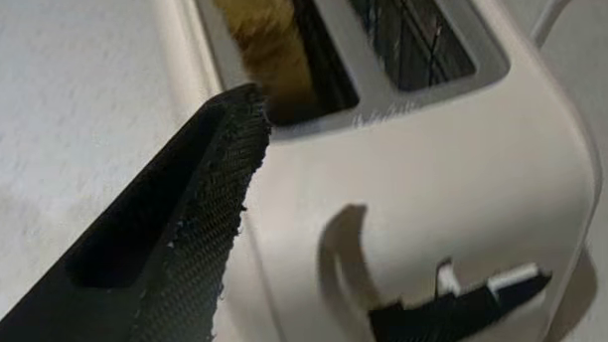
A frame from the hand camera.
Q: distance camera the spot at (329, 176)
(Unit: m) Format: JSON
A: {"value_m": 0.186}
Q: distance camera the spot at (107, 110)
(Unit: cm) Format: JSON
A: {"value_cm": 42.5}
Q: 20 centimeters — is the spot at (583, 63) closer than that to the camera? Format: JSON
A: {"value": false}
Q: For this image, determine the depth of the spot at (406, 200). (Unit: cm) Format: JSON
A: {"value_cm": 18.2}
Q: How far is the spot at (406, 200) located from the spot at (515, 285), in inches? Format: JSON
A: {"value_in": 1.6}
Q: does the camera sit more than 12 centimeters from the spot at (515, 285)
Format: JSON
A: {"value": true}
